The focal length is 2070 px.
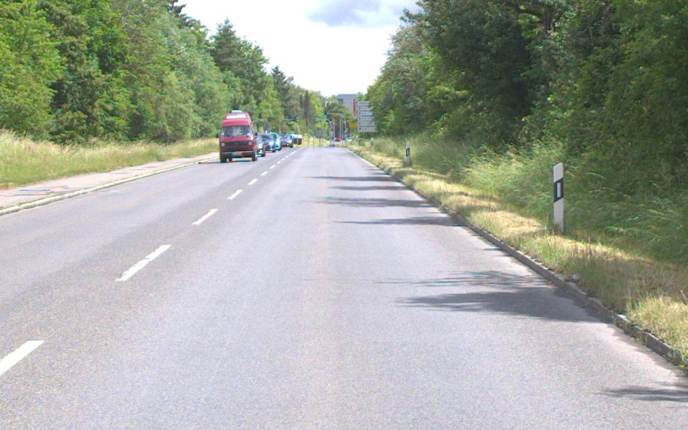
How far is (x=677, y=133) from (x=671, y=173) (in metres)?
0.79

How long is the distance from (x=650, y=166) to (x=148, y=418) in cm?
2382

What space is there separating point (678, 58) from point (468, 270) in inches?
466

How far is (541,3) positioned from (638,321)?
123ft

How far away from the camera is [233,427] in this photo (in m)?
10.8

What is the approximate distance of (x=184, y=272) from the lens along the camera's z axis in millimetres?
21809

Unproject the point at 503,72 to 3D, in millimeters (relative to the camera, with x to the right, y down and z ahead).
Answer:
(4776, -4239, 61619)

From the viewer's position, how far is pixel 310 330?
15.9m

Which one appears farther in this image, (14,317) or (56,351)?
(14,317)

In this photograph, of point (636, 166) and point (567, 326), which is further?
point (636, 166)

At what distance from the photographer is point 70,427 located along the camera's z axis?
10.8 meters

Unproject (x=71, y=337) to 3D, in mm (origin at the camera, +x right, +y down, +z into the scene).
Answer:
(-1988, 886, 15095)

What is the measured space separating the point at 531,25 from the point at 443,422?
4440 centimetres

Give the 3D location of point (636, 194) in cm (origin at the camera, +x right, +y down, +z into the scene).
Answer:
(489, -35, 3455)

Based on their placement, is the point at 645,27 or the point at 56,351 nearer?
the point at 56,351

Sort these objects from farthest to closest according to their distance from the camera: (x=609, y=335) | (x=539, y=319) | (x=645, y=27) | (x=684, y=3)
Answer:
(x=645, y=27)
(x=684, y=3)
(x=539, y=319)
(x=609, y=335)

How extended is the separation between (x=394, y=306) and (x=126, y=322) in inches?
116

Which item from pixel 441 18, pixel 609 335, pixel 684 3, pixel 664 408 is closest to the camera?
pixel 664 408

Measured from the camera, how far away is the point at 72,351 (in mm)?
14124

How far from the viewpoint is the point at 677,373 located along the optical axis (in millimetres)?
13405

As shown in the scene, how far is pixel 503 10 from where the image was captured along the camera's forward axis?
2154 inches

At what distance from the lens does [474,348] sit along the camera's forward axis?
14772 mm

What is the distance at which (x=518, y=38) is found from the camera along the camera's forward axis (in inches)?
2497
